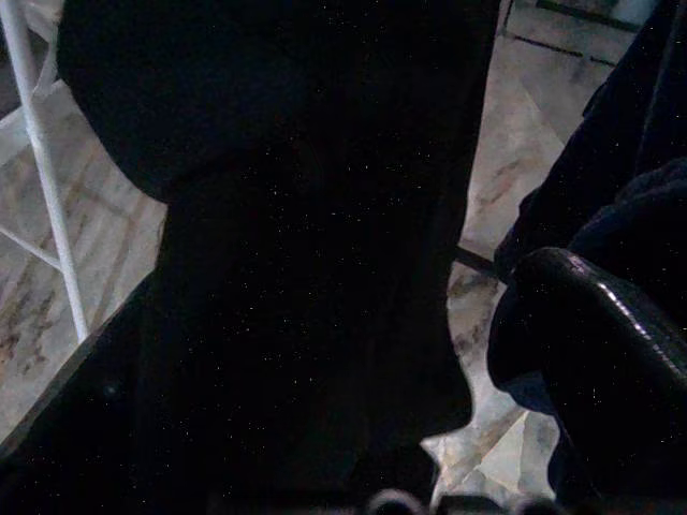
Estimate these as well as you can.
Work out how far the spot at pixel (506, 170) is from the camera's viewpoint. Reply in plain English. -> It's about 35.0 in away.
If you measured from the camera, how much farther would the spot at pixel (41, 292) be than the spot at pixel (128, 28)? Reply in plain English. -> The spot at pixel (41, 292) is 30.6 in farther back.
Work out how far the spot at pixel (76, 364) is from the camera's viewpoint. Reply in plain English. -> I'd say 2.5 in.
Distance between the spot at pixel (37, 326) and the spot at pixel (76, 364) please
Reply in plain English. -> ~36.6 in
